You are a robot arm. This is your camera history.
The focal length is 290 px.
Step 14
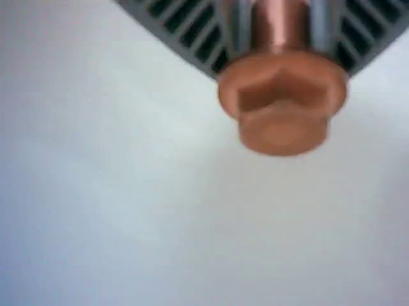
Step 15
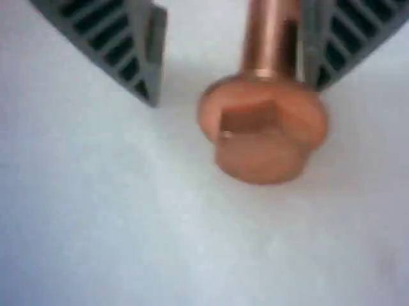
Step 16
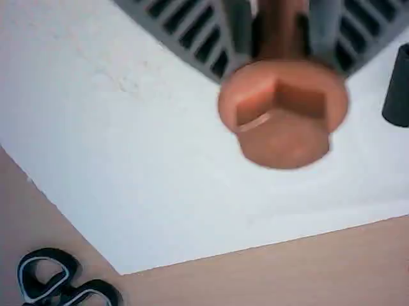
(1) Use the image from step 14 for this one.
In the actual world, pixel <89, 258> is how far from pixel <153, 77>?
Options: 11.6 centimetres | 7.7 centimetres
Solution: 11.6 centimetres
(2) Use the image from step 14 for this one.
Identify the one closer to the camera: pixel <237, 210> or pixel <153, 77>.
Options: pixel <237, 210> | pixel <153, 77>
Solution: pixel <153, 77>
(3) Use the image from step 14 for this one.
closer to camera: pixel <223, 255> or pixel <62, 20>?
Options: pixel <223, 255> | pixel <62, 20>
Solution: pixel <62, 20>
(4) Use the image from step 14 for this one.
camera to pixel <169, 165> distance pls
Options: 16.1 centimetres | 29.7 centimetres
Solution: 16.1 centimetres
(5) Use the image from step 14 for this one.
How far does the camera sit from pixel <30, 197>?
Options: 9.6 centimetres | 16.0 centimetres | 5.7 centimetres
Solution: 16.0 centimetres
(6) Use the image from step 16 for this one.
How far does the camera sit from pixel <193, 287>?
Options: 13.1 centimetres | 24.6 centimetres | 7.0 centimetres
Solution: 24.6 centimetres
